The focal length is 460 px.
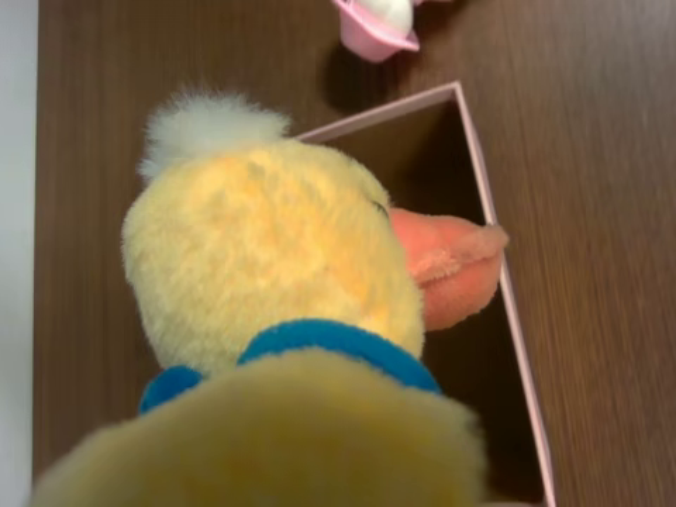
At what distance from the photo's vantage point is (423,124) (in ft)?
0.788

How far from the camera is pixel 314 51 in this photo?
14.29 inches

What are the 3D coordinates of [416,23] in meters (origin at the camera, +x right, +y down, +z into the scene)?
(0.056, -0.166, 0.331)

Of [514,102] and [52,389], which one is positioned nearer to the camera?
[514,102]

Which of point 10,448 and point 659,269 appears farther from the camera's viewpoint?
point 10,448

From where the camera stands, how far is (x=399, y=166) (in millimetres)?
303

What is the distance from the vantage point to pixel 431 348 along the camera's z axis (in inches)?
11.79

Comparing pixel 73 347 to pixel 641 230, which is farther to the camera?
pixel 73 347

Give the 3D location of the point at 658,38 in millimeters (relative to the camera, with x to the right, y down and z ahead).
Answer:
(185, -124, 271)

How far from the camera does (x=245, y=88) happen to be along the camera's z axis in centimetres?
38.8

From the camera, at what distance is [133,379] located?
40.4cm

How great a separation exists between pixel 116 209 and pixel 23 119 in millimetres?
181

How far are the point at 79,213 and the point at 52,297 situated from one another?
0.306 feet

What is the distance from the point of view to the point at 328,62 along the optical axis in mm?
357

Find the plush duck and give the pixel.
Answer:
(275, 283)

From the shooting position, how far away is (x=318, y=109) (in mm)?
356

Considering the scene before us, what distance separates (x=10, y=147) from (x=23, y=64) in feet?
0.345

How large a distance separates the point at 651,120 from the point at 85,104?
501 mm
